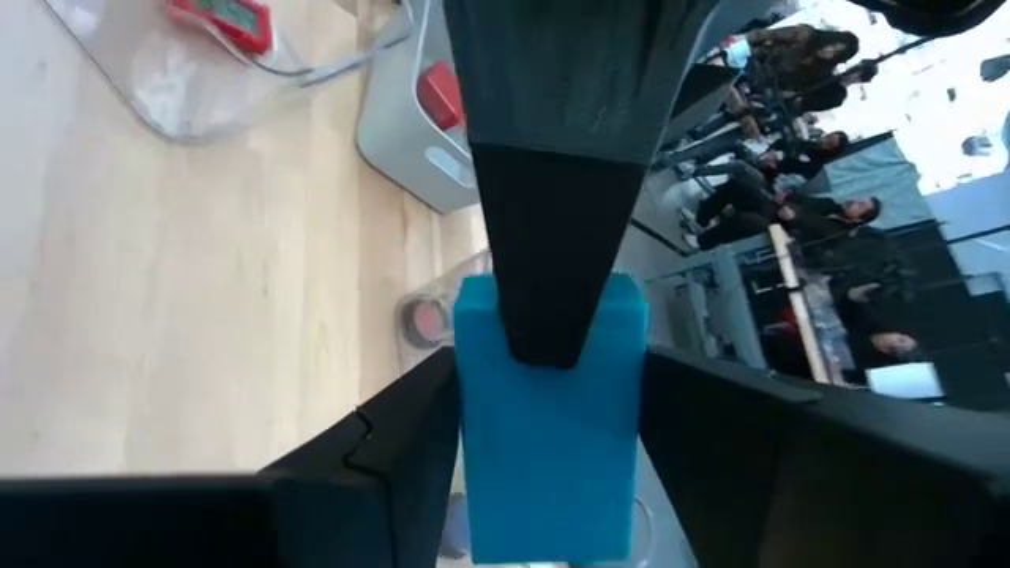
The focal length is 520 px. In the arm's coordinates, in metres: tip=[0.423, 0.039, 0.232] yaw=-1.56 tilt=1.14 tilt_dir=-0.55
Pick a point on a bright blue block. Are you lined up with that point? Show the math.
Bright blue block: pixel (548, 417)
Spot straight below the gripper: (140, 481)
Gap right in the picture: about -0.007 m (measured in the arm's xy plane; from this camera angle, the point appears right of the landing spot)
Gap up in the picture: about -0.012 m (measured in the arm's xy plane; from this camera angle, the point appears above the landing spot)
Picture right, in the arm's axes = (cos(yaw), sin(yaw)) = (cos(-1.56), sin(-1.56)) = (0.011, -1.000)
Picture up, in the arm's axes = (-sin(yaw), cos(yaw)) = (1.000, 0.011)
Move = gap right * picture right + gap up * picture up = -0.007 * (0.011, -1.000) + (-0.012) * (1.000, 0.011) = (-0.012, 0.007) m
New position = tip + move = (0.423, 0.039) + (-0.012, 0.007) = (0.411, 0.046) m
Distance to move = sqrt((-0.012)^2 + 0.007^2) = 0.014 m
Lined up (within 0.02 m)? 0.014 < 0.02, so yes
